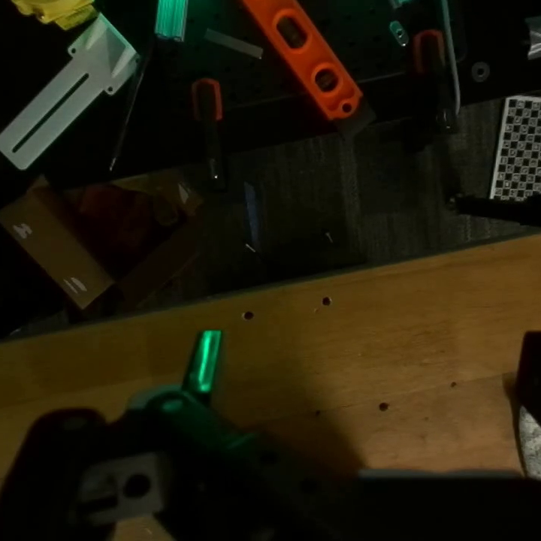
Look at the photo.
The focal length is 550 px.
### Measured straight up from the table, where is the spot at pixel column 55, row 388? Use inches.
approximately 0.0 inches

